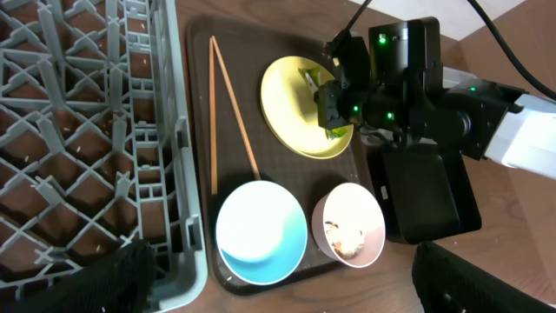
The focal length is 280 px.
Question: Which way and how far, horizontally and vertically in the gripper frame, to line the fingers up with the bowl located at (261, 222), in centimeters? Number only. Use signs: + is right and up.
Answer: (-2.4, -17.2)

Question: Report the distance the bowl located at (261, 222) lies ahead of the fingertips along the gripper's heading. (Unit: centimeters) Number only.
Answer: 23.0

